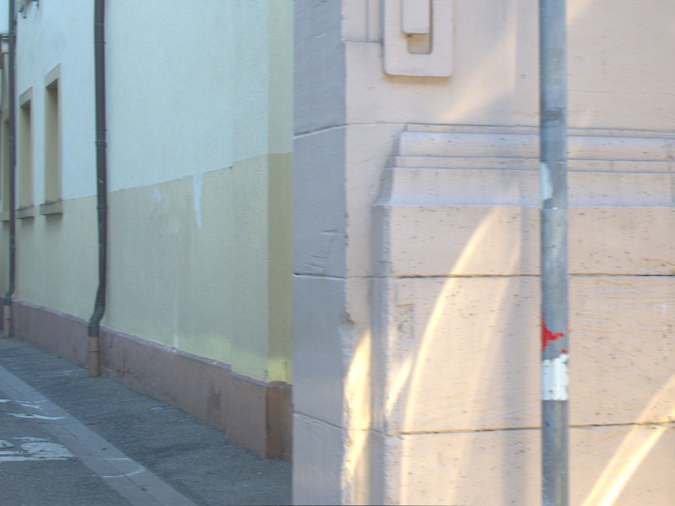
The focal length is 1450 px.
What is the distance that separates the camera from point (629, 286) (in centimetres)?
335

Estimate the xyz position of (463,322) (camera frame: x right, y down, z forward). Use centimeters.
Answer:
(28, 16, 325)

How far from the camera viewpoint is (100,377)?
13.6 meters

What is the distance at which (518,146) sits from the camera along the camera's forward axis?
3.33 m

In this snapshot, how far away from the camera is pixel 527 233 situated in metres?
3.31

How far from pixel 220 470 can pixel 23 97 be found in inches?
566

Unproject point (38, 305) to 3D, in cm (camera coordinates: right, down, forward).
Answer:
(-418, 74, 2020)

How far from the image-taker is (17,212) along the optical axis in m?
22.5

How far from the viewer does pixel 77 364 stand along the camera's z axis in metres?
15.1

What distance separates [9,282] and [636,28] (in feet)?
71.4

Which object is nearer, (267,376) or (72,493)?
(72,493)

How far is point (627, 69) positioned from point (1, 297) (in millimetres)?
22851

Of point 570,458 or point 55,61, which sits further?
point 55,61

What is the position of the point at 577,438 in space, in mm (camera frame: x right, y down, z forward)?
(545, 419, 3287)

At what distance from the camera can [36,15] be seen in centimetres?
2083

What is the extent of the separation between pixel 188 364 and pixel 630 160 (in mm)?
7694

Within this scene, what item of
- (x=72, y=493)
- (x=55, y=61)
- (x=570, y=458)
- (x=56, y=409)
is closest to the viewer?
(x=570, y=458)

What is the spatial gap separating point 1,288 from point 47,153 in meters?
6.49

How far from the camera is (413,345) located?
10.6ft

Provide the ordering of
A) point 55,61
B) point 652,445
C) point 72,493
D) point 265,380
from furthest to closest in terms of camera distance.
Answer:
1. point 55,61
2. point 265,380
3. point 72,493
4. point 652,445

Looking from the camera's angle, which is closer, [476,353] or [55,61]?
[476,353]

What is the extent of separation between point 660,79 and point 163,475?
5.11 meters

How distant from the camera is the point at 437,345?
3.23 metres
